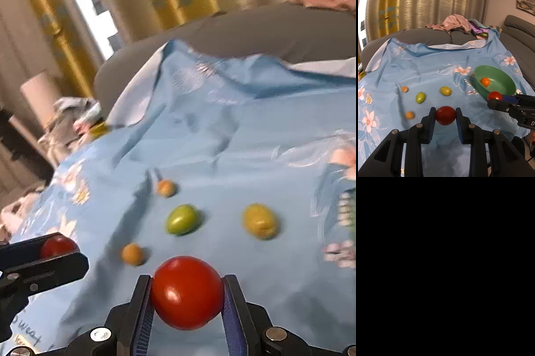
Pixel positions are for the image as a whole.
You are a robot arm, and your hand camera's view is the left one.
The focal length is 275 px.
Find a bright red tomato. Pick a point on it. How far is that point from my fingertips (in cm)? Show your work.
Where the fingertips would meet: pixel (190, 287), depth: about 12.9 cm
Bright red tomato: pixel (188, 291), depth: about 10.3 cm
Ahead = object depth - fingertip depth = 10.3 - 12.9 = -2.6 cm
Right of the fingertips: about -0.1 cm
Down from the fingertips: about -0.6 cm
Distance = sqrt(ahead^2 + right^2 + down^2) = sqrt((-2.6)^2 + (-0.1)^2 + (-0.6)^2) = 2.7 cm
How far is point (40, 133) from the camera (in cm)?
139.5
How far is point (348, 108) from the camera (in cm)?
40.7
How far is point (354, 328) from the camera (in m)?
0.16
